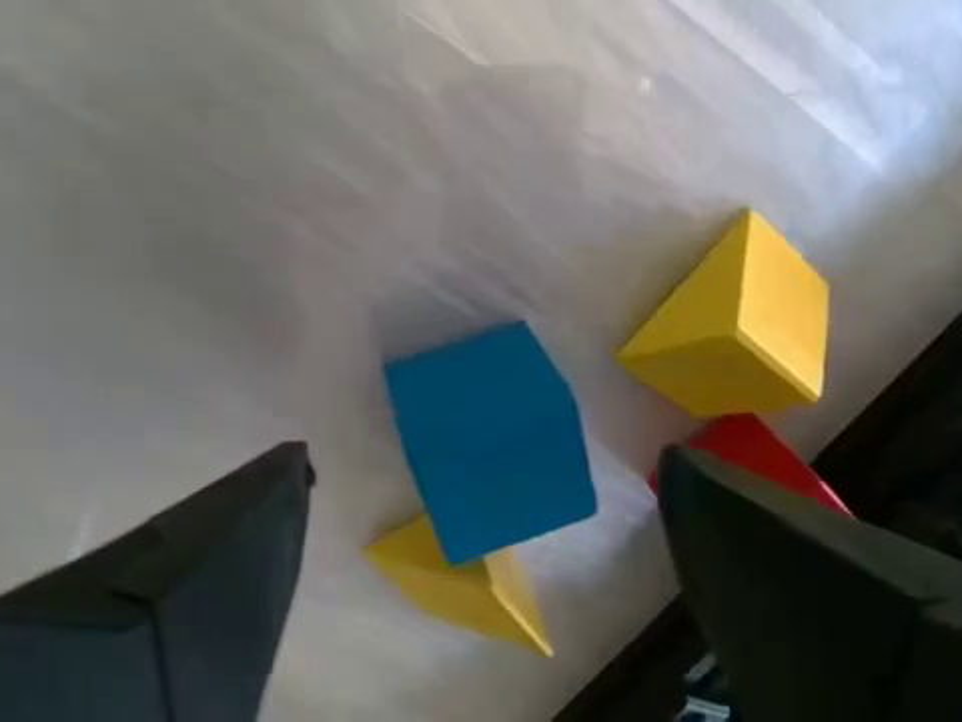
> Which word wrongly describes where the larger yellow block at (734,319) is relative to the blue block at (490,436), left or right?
left
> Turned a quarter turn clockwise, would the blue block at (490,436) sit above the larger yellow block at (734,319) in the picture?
yes
